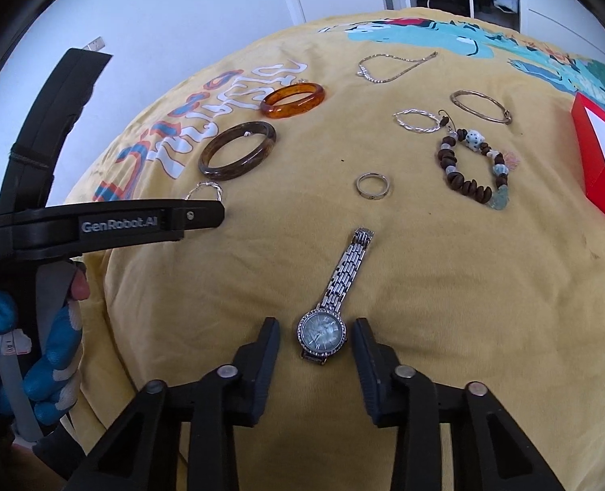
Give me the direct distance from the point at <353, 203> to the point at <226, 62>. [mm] 669 millimetres.
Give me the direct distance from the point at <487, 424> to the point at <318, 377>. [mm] 72 millimetres.
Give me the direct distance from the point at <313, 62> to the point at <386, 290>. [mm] 377 millimetres.
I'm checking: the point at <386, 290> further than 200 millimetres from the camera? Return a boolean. False
